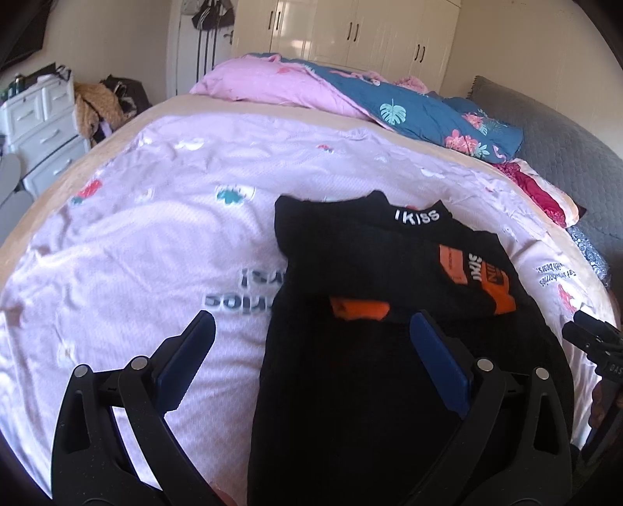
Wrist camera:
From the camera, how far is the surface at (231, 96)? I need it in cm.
88.9 cm
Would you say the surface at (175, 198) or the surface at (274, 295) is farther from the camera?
The surface at (175, 198)
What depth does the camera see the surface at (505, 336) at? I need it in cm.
21.4 cm
